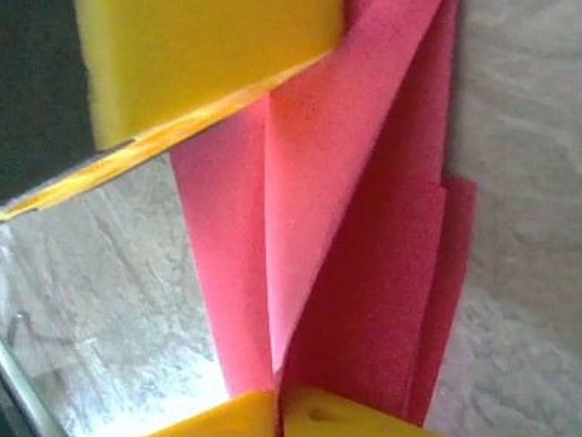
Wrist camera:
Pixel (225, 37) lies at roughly 2.9 inches from the camera.
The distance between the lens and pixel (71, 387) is 10.5 inches.
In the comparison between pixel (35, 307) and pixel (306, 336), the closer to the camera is pixel (306, 336).
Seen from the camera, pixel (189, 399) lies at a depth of 6.6 inches.
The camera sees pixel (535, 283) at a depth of 3.0 inches.
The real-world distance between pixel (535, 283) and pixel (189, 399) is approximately 4.6 inches.
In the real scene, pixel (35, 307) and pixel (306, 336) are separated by 9.0 inches, point to point.
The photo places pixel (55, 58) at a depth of 2.7 inches.
